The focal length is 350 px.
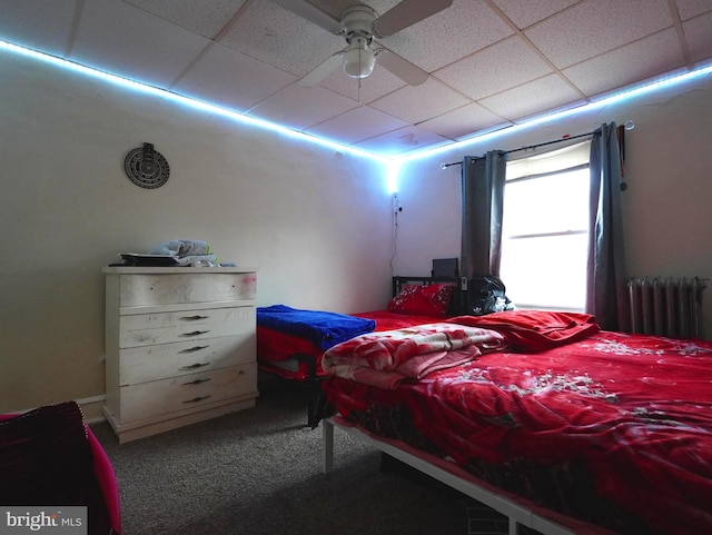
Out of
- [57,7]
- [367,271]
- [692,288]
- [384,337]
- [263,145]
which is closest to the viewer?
[384,337]

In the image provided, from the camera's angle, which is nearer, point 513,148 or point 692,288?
point 692,288

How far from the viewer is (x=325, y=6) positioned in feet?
5.64

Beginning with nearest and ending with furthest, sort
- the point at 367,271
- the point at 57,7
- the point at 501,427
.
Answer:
the point at 501,427 < the point at 57,7 < the point at 367,271

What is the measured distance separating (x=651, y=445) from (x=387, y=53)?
6.29ft

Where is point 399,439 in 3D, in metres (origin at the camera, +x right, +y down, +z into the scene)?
(0.16, 0.63, 1.29)

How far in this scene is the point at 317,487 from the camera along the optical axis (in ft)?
5.07

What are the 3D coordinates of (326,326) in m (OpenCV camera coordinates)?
(-0.19, 0.37, 2.24)

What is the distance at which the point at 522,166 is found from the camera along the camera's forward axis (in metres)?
3.28

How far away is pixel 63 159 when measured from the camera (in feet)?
7.26

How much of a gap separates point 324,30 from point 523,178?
7.39 ft

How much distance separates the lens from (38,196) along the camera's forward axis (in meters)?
2.13

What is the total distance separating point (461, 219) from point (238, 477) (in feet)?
9.66

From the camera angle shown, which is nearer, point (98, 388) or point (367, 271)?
point (98, 388)

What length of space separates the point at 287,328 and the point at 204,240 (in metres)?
1.04

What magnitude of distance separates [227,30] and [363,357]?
72.6 inches

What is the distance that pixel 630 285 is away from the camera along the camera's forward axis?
2.51 meters

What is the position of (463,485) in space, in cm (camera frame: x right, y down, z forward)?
(33, 67, 108)

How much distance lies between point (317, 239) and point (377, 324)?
1110 mm

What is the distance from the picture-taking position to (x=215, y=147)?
9.34 ft

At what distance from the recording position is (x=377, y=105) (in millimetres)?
2781

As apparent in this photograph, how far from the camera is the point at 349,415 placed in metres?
1.48

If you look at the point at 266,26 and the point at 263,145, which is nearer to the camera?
the point at 266,26
